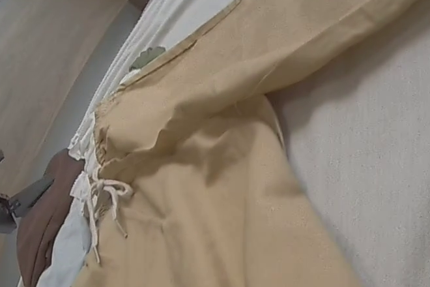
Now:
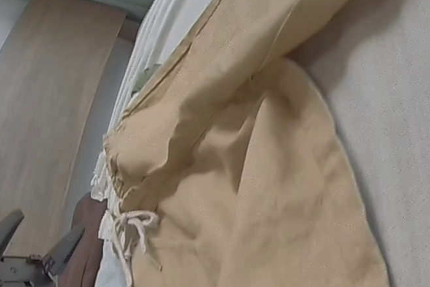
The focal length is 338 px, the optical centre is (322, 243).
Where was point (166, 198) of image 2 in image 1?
[144, 176]
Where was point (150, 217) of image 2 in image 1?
[125, 189]
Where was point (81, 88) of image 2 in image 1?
[80, 43]
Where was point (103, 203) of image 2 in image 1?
[80, 163]
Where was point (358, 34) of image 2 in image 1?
[325, 93]
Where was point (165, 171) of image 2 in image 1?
[148, 154]
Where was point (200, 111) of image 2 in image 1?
[191, 115]
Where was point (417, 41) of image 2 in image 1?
[361, 114]
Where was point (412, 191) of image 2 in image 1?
[327, 222]
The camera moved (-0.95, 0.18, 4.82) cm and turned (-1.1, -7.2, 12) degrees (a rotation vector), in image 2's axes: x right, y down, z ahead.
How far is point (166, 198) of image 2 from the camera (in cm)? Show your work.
Same point in image 1: (144, 176)
Lens distortion: too large to triangulate
Estimated depth ≈ 28.3 cm
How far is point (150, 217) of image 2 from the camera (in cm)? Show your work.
Same point in image 1: (125, 189)
Lens distortion: too large to triangulate
Estimated depth ≈ 32.8 cm
